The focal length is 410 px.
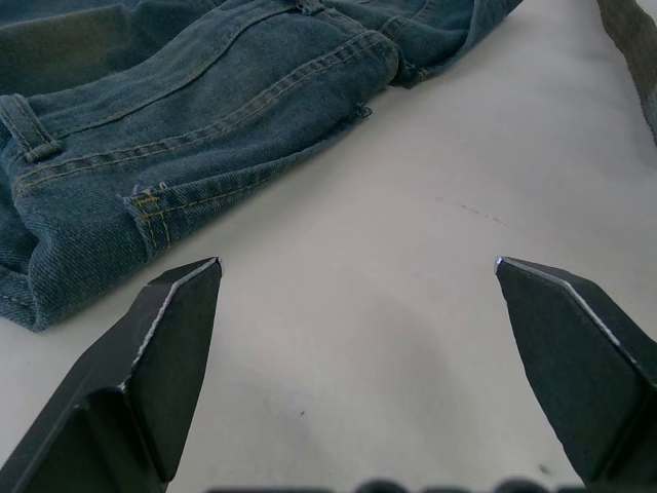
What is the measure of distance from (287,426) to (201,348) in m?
0.048

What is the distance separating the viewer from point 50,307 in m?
0.137

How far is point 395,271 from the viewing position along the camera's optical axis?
15.9 centimetres

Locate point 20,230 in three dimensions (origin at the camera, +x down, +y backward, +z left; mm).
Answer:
(-6, -157, 122)

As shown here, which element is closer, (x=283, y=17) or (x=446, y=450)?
(x=446, y=450)

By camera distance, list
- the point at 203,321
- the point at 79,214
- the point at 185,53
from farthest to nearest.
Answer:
the point at 185,53 > the point at 79,214 > the point at 203,321

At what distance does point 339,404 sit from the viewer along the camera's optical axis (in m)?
0.124

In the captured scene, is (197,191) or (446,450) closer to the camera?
(446,450)

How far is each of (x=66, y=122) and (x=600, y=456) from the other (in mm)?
227

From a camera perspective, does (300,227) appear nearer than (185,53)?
Yes

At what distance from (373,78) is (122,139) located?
14.1 cm

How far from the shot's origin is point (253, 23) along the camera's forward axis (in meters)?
0.235

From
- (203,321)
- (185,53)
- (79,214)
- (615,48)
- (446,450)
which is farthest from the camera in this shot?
(615,48)

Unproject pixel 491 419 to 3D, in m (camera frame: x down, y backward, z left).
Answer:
(0.052, -0.120, -0.049)

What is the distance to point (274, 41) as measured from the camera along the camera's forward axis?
0.758ft

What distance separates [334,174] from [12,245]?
0.136m

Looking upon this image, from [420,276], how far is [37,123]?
0.182 meters

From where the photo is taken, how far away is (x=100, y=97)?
0.206 m

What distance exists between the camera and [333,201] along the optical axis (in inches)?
7.26

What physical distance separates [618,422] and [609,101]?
10.41 inches

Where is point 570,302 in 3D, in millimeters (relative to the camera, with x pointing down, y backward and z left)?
(10, -72, -44)

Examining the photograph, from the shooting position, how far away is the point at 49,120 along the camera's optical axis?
0.187 metres

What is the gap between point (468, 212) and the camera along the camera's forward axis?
18.3cm
